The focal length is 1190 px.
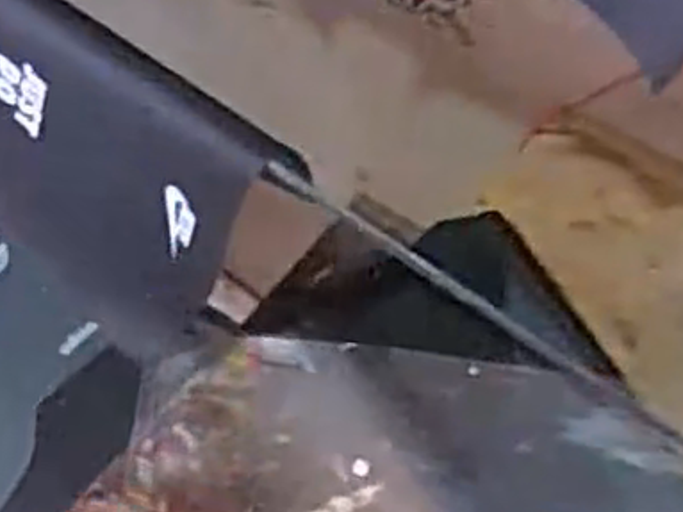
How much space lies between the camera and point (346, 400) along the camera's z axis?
78.9 centimetres

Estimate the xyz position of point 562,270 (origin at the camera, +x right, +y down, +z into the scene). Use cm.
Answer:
(14.6, 1.1, 87.4)

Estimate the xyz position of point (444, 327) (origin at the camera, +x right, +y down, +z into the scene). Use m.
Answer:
(0.063, 0.048, 0.811)

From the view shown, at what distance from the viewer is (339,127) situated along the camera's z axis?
3.873ft

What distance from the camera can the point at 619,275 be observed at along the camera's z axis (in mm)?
874

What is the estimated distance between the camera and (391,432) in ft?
2.561

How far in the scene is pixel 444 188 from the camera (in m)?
1.145

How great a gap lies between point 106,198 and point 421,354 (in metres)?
0.230

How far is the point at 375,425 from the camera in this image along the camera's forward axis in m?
0.782

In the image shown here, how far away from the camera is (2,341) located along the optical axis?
152.5 centimetres

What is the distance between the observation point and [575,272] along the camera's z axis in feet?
2.868

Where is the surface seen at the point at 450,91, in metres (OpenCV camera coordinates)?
(0.088, -0.141, 1.081)

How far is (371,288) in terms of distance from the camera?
2.700 ft
